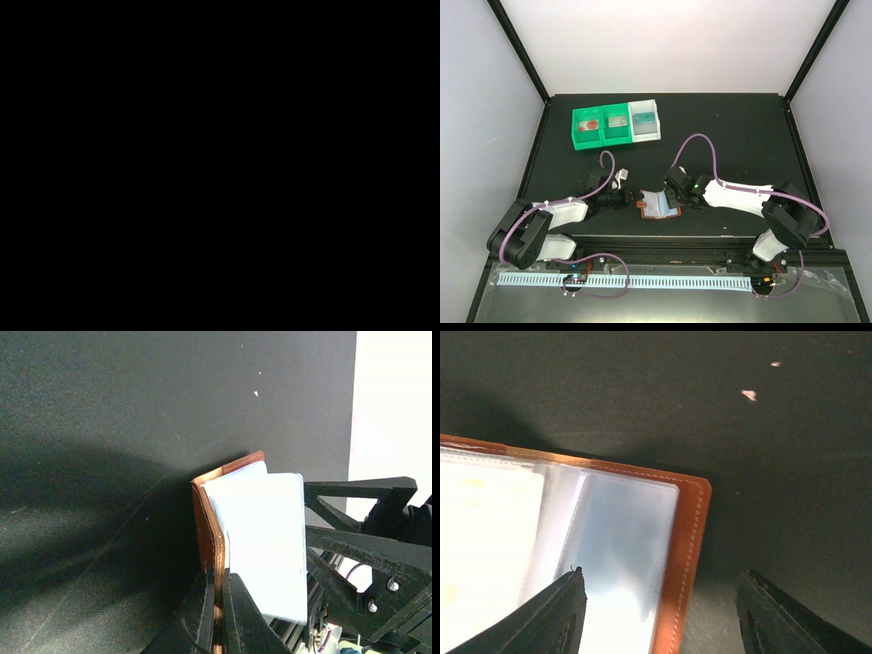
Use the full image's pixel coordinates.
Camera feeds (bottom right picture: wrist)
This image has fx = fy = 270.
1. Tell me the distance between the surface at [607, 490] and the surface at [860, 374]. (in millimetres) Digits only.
129
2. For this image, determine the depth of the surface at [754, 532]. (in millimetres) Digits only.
126
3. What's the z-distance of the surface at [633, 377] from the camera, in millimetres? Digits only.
131
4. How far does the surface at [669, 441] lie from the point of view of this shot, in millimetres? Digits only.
130
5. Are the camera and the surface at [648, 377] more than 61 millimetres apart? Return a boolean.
True
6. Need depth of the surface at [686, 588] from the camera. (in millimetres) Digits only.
128
